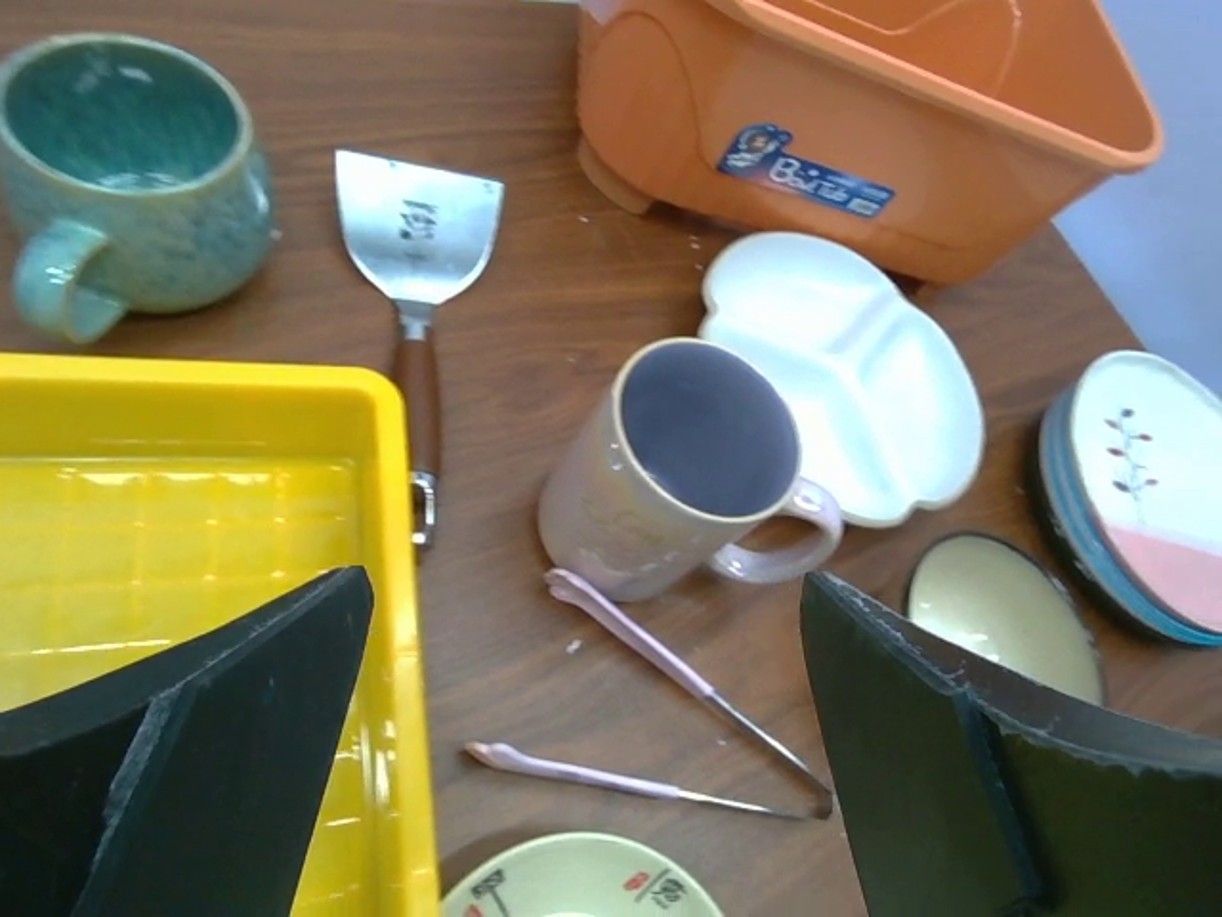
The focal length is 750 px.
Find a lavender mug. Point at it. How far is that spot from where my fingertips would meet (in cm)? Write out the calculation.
Where the fingertips would meet: at (581, 588), depth: about 14.8 cm
Lavender mug: at (684, 457), depth: about 37.6 cm
Ahead = object depth - fingertip depth = 37.6 - 14.8 = 22.8 cm
Right of the fingertips: about 3.9 cm
Down from the fingertips: about -2.8 cm
Distance = sqrt(ahead^2 + right^2 + down^2) = sqrt(22.8^2 + 3.9^2 + (-2.8)^2) = 23.3 cm
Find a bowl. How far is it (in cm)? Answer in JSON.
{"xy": [978, 593], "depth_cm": 42.6}
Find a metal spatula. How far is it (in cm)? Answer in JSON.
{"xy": [417, 224], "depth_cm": 41.6}
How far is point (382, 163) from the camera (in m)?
0.409
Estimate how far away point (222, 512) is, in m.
0.327
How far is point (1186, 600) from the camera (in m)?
0.478
